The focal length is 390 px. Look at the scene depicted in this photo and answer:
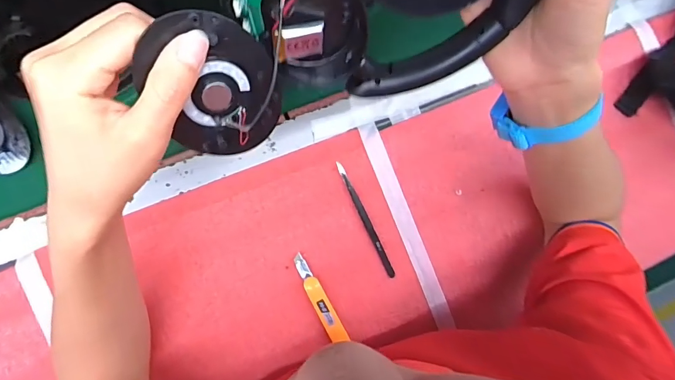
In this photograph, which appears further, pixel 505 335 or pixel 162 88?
pixel 505 335

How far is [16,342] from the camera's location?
380mm

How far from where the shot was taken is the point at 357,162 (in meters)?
0.420

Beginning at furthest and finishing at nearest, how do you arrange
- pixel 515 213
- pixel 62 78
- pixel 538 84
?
pixel 515 213 > pixel 538 84 > pixel 62 78

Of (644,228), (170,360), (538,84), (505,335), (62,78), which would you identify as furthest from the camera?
(644,228)

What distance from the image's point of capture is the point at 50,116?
180 millimetres

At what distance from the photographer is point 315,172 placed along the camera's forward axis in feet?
1.358

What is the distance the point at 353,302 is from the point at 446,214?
13.8cm

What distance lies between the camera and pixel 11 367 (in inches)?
14.86

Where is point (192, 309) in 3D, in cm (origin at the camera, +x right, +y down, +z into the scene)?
(-14.7, 12.2, 39.9)

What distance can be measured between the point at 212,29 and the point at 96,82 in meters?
0.058

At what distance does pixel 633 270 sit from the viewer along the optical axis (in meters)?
0.320

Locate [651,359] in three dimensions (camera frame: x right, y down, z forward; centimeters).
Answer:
(19.7, 10.6, 24.7)

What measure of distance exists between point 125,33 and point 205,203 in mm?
242

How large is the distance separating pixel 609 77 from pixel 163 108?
1.609 ft

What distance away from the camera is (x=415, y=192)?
0.425 metres

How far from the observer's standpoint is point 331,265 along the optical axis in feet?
1.375

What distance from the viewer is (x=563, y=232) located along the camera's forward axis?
1.167ft

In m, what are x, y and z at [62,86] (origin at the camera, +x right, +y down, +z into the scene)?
(-0.121, -0.045, 0.173)

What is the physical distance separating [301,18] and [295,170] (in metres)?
0.187

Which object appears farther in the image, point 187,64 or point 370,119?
point 370,119

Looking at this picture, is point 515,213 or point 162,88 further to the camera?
point 515,213

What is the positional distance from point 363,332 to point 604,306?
22.4cm
